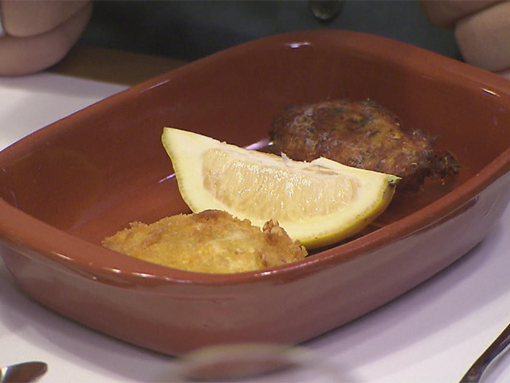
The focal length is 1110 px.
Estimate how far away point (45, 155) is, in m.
0.38
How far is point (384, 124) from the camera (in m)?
0.41
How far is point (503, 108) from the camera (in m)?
0.40
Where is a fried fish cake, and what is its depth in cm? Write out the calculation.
Pixel: (208, 243)
Opposite edges: (105, 239), (306, 251)
Size in the image = sqrt((306 - 105)^2 + (251 - 239)^2) = 201 px
True size ≈ 6.1 cm
Depth = focal length * true size / size in the image = 1110 * 6.1 / 201 = 33.7 cm
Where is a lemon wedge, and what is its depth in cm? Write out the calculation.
Pixel: (278, 189)
Opposite edges: (172, 164), (380, 211)
Size in the image = sqrt((380 - 172)^2 + (211 - 164)^2) = 213 px
True size ≈ 7.2 cm
Depth = focal length * true size / size in the image = 1110 * 7.2 / 213 = 37.5 cm
